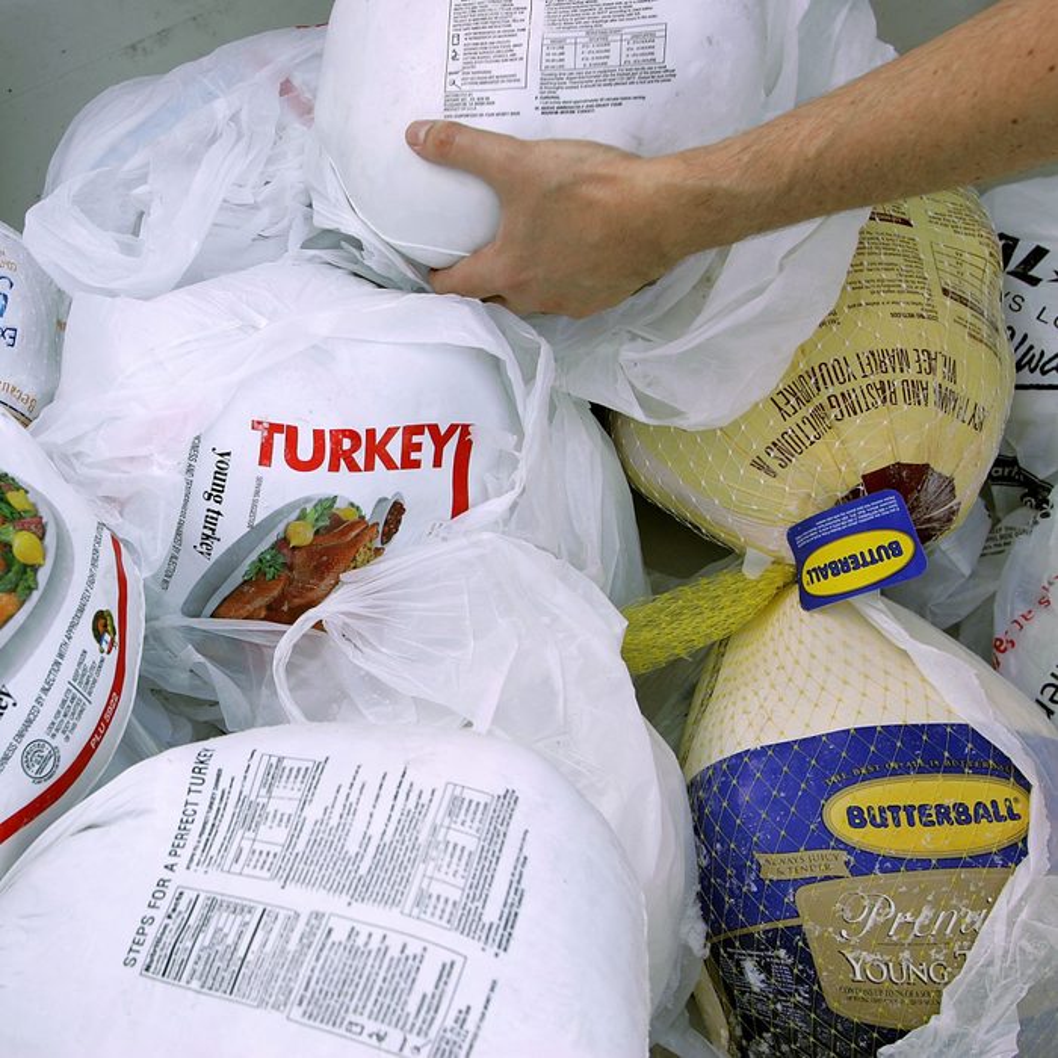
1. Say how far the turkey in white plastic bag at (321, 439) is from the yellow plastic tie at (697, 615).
23.7 centimetres
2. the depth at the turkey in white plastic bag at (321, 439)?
It's about 85.5 centimetres away.
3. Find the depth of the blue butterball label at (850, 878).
Depth: 84.3 centimetres.
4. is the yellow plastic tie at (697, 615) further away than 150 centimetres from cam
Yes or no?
No.
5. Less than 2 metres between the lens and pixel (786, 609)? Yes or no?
Yes.
